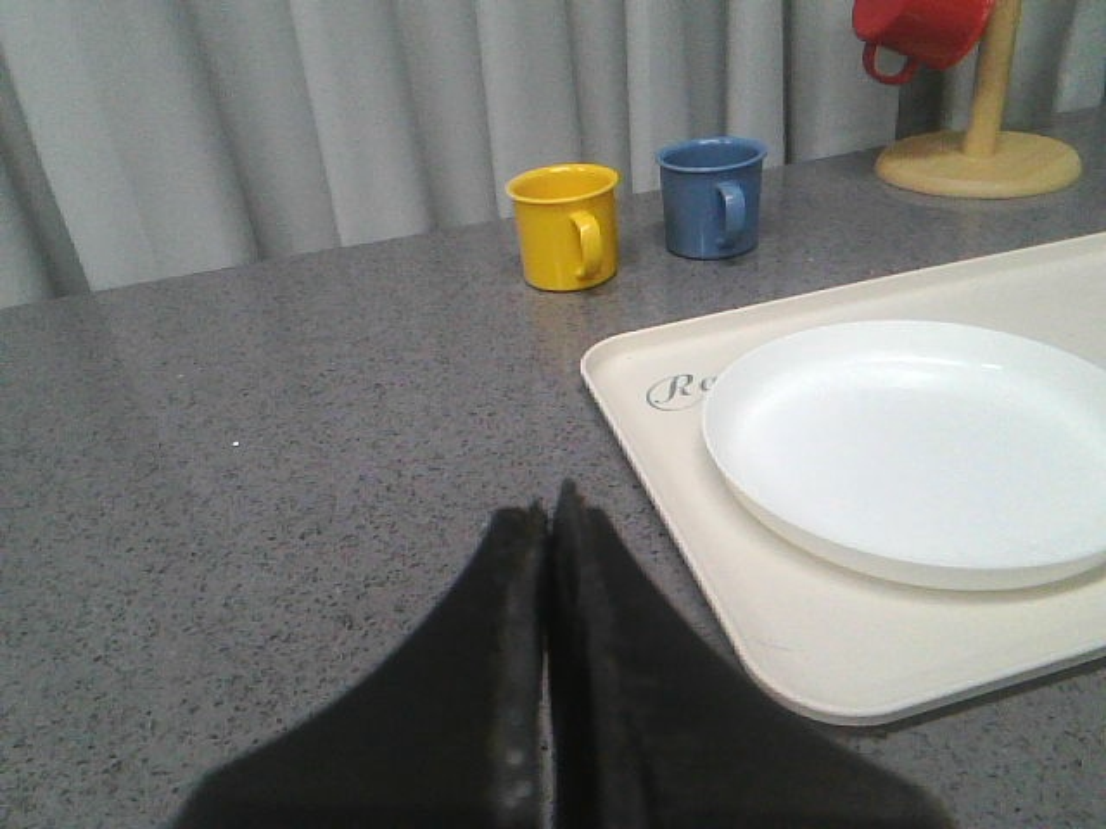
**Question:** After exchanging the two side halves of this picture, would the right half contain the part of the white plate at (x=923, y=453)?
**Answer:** no

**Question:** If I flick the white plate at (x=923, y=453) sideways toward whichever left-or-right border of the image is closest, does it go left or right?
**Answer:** right

